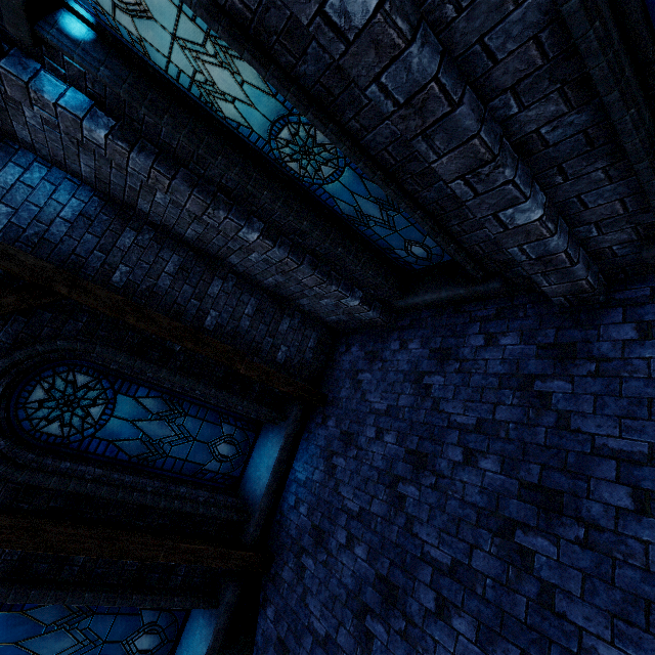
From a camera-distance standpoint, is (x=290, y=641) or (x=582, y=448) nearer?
(x=582, y=448)

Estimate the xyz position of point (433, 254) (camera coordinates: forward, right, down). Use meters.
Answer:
(4.42, 1.43, -0.99)

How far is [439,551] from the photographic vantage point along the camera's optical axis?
3578mm

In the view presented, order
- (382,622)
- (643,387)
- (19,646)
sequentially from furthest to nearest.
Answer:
(19,646) > (382,622) > (643,387)

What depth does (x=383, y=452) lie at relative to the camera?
4789mm

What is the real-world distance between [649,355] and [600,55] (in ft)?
8.24

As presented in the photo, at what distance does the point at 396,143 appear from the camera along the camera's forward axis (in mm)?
2824

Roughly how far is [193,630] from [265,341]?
4837 millimetres

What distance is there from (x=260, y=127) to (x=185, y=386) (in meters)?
3.88

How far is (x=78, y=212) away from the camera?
15.7 ft

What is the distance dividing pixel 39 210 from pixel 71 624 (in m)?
5.87

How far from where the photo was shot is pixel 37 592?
13.3 ft

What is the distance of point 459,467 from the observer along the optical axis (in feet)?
12.6

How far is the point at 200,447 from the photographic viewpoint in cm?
583

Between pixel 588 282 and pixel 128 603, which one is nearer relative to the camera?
pixel 588 282

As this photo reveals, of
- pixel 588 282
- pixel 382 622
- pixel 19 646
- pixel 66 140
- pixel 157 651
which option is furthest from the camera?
pixel 157 651

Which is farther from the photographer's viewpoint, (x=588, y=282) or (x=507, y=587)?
(x=588, y=282)

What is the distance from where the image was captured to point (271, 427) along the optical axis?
631 cm

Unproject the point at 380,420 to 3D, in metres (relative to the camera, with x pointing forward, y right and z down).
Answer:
(5.12, 0.82, 1.45)

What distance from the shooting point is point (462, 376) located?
14.3ft

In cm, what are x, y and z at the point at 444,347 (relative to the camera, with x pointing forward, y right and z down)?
(478, 171, 29)

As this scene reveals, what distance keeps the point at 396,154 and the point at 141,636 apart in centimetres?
760

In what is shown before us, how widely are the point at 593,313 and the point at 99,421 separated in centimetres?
670
